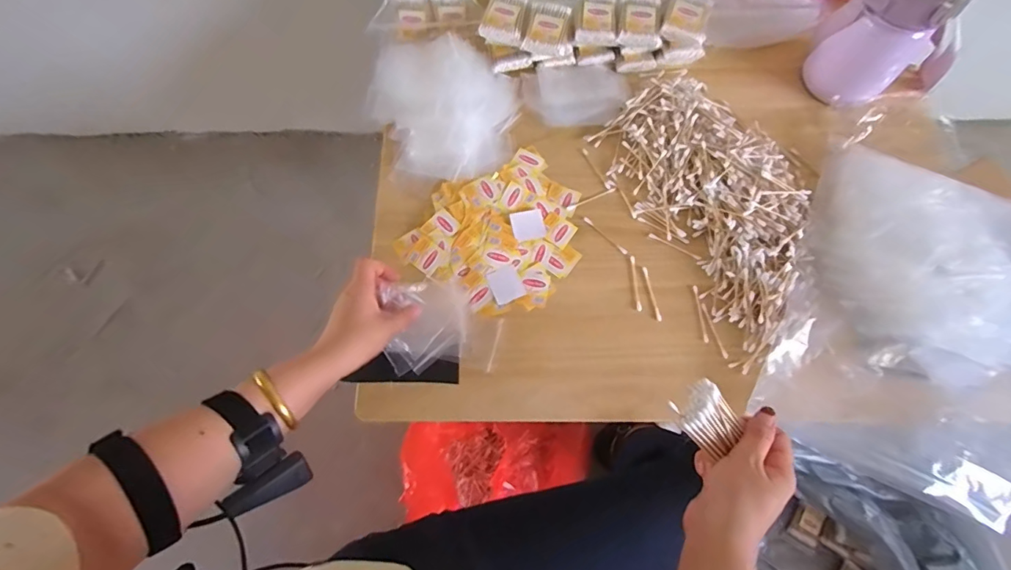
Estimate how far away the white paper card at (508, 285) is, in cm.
58.0
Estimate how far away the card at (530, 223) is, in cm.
59.6
